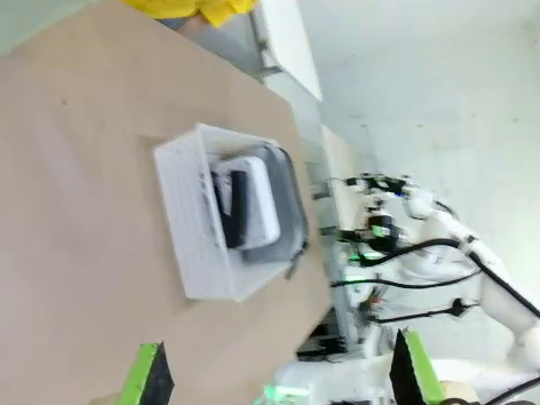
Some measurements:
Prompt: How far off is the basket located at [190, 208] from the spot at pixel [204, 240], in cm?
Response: 4 cm

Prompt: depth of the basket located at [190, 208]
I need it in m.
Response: 0.49 m

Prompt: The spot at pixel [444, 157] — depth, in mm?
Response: 3059 mm

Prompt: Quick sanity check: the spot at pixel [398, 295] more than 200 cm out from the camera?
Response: yes

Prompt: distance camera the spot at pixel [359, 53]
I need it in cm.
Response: 318 cm

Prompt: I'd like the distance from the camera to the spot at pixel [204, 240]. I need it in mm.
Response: 482 mm

